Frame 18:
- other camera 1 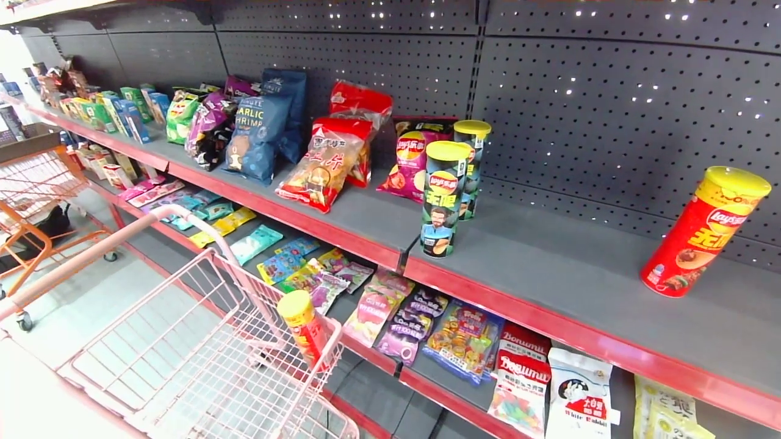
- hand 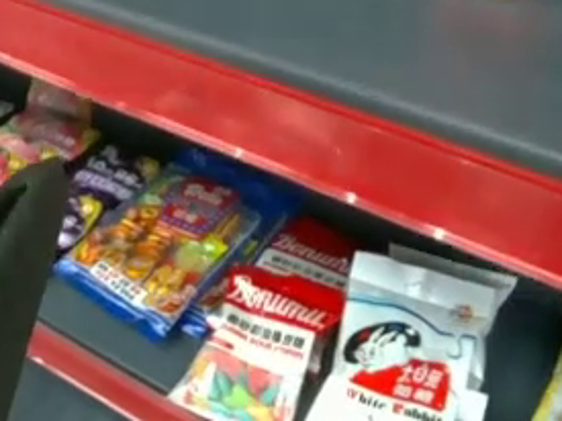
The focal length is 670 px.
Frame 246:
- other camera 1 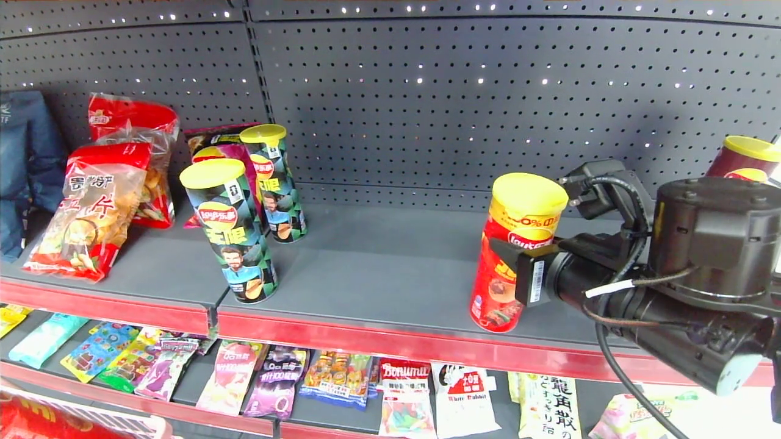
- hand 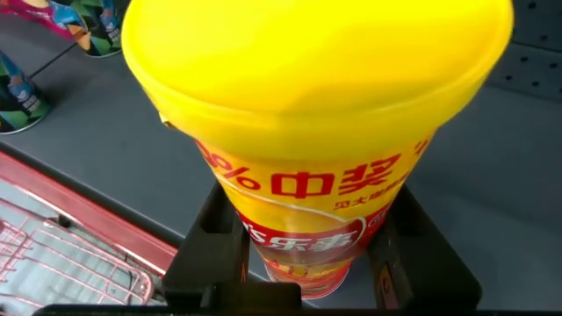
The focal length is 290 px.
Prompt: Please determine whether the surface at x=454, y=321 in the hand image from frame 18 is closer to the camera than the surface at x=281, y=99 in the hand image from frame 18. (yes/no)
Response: no

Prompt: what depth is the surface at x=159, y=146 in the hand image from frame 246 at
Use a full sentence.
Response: Measured from the camera, the surface at x=159, y=146 in the hand image from frame 246 is 294 mm away.

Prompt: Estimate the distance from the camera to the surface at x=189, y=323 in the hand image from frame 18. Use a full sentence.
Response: The distance between the lens and the surface at x=189, y=323 in the hand image from frame 18 is 708 mm.

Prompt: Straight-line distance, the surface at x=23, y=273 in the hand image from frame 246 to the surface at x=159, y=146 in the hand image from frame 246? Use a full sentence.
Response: The Euclidean distance from the surface at x=23, y=273 in the hand image from frame 246 to the surface at x=159, y=146 in the hand image from frame 246 measures 1275 mm.

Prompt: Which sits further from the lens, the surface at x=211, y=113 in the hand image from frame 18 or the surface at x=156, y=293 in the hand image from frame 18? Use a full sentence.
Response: Looking at the surface at x=156, y=293 in the hand image from frame 18 and the surface at x=211, y=113 in the hand image from frame 18, the one further back is the surface at x=156, y=293 in the hand image from frame 18.

